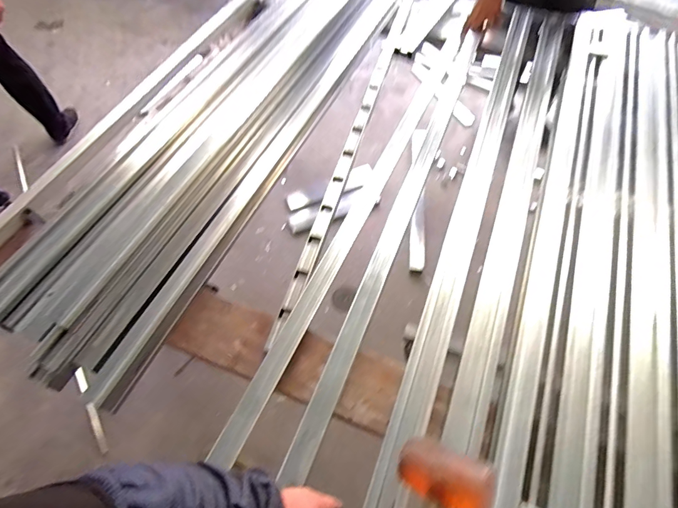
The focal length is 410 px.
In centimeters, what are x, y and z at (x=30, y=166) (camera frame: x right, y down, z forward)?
(-173.5, -49.6, 229.5)

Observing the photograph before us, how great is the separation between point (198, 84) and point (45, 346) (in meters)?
1.030

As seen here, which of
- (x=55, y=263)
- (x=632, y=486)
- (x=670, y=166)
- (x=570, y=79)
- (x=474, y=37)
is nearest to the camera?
(x=632, y=486)

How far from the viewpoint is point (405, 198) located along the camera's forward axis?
3.603ft

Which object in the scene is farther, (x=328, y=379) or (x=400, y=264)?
(x=400, y=264)

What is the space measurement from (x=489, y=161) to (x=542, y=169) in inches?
5.68

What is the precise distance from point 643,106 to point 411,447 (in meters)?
1.387

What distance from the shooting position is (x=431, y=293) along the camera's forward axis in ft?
3.084

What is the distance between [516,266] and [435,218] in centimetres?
107.6

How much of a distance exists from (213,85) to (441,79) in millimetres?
839

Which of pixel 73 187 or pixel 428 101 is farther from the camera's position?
pixel 428 101

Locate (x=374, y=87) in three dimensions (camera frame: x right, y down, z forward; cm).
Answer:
(12.5, -58.1, 142.1)

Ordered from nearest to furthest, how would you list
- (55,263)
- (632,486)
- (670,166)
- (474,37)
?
1. (632,486)
2. (55,263)
3. (670,166)
4. (474,37)

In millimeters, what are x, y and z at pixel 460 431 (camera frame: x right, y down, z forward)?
(230, 336, 770)

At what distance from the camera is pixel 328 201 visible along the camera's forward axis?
113.1 centimetres

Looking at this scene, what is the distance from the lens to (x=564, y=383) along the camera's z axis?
82.7 cm

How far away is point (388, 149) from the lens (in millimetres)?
1251

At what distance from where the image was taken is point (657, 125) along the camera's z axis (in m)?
1.257

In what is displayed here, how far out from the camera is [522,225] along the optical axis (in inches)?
41.12

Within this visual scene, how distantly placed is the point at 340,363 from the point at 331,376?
32 mm

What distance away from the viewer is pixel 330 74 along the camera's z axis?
147.1 centimetres

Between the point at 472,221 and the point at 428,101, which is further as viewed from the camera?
the point at 428,101

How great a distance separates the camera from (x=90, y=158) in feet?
3.718
